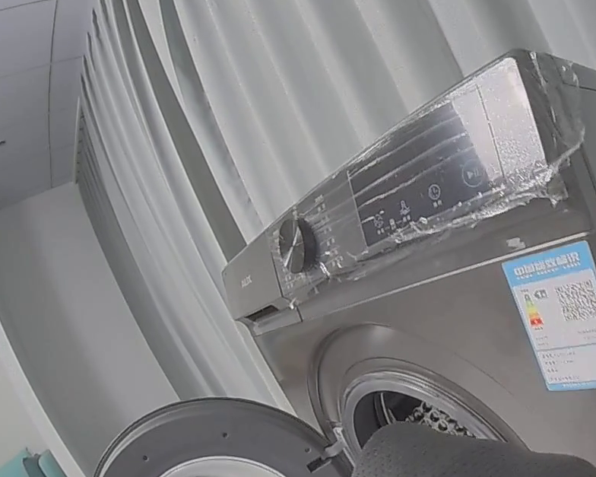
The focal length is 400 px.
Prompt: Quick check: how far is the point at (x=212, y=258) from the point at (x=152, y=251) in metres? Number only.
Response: 0.88

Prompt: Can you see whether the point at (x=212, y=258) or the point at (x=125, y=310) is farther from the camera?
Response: point at (x=125, y=310)

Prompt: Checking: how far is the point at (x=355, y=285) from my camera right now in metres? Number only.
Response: 0.40

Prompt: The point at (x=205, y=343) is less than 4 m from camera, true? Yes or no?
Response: Yes

